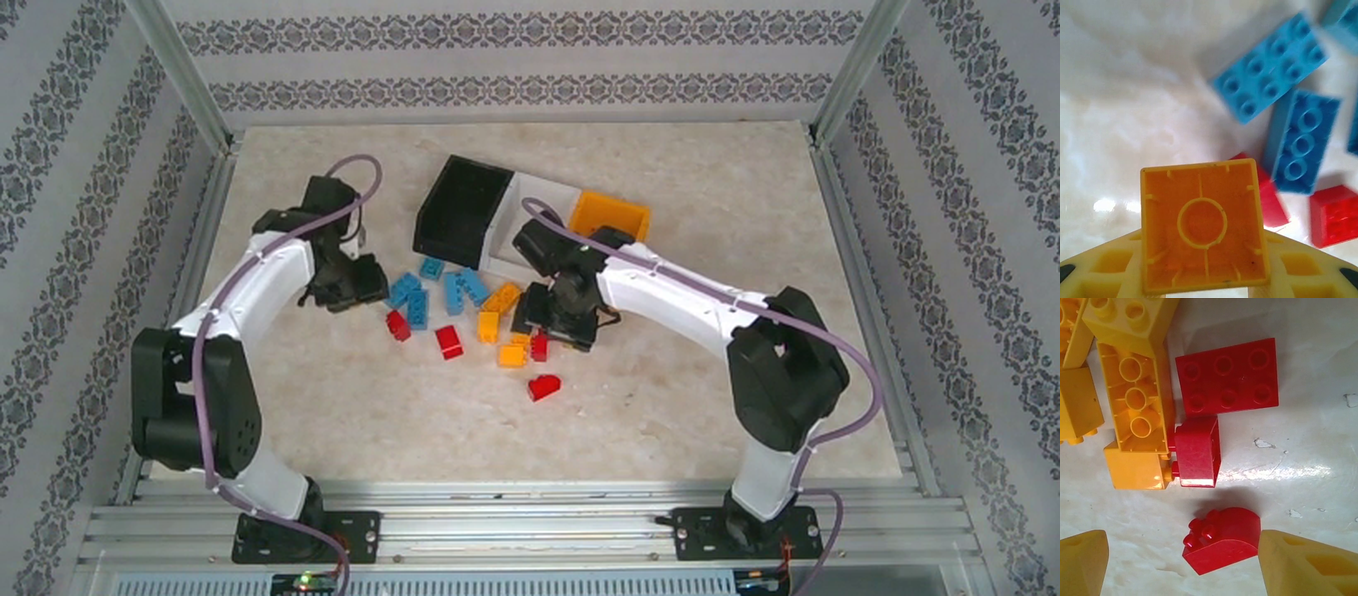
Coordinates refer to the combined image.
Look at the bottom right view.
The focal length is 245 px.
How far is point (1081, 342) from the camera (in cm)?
13.5
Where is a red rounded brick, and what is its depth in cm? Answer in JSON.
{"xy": [1222, 539], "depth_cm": 14.6}
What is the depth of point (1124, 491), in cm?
19.1
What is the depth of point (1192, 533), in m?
0.172
